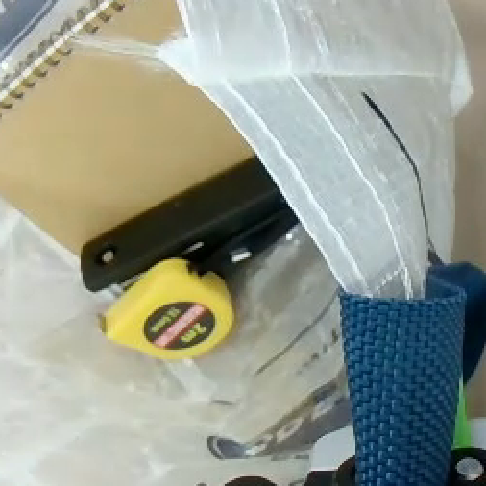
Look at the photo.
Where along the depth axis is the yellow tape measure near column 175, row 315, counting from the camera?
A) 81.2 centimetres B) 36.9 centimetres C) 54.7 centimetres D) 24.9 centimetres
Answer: B) 36.9 centimetres
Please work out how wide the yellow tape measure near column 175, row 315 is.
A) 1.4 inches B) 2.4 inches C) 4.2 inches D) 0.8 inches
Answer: B) 2.4 inches
